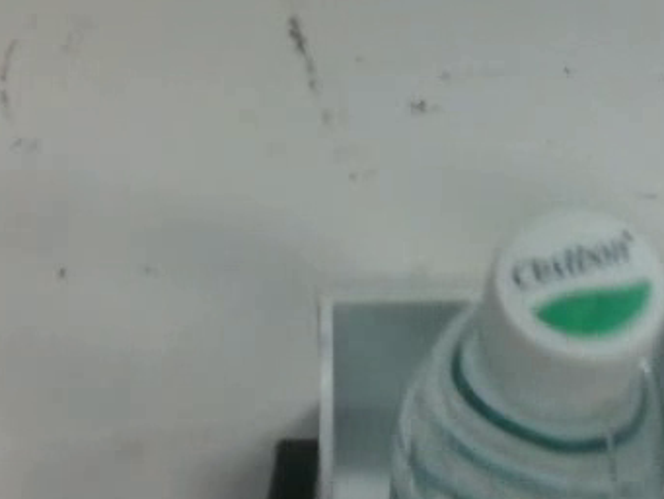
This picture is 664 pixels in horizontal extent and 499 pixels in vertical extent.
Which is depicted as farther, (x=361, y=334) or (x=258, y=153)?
(x=258, y=153)

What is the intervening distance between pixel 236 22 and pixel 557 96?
133 millimetres

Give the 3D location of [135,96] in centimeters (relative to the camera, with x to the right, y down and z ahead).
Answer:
(-7.6, -6.0, 46.3)

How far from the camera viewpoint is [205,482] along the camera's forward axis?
15.02 inches

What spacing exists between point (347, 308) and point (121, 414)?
0.333 feet

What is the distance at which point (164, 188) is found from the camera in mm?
440

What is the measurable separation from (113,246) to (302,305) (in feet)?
0.237

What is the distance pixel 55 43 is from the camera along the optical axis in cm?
47.7

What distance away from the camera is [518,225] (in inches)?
16.94

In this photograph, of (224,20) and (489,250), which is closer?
(489,250)

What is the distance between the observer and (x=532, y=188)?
43.8 cm

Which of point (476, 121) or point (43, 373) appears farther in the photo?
point (476, 121)

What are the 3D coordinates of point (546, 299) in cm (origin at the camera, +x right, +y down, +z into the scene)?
(4.1, 0.9, 22.3)

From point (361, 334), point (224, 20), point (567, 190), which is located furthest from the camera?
point (224, 20)

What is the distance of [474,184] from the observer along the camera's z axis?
1.443 ft

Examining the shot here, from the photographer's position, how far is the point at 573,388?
8.89 inches

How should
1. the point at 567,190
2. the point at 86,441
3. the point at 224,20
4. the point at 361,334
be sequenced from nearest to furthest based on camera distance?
the point at 361,334
the point at 86,441
the point at 567,190
the point at 224,20

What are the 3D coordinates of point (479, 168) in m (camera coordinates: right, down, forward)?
(0.056, -0.031, 0.443)

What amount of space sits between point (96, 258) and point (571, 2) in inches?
8.63

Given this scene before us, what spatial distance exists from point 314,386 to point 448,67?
14.8 cm

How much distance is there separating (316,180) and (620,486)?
21.8cm

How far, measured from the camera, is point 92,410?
0.395 m

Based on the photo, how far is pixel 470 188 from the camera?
439 mm
